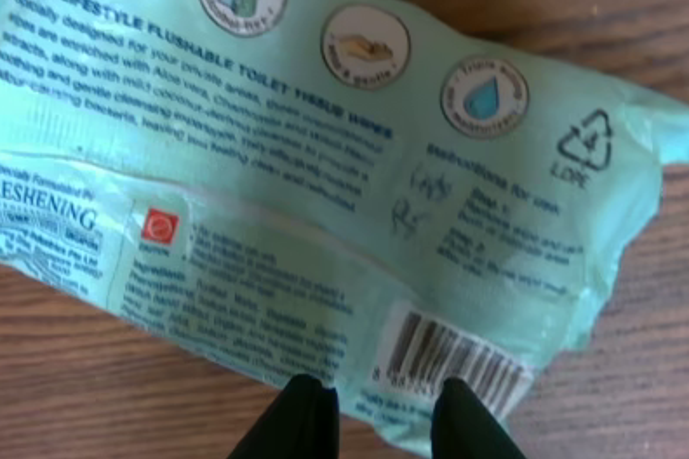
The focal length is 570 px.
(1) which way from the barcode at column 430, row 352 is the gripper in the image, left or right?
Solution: Left.
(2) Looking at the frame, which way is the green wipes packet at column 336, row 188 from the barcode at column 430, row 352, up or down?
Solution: Up.
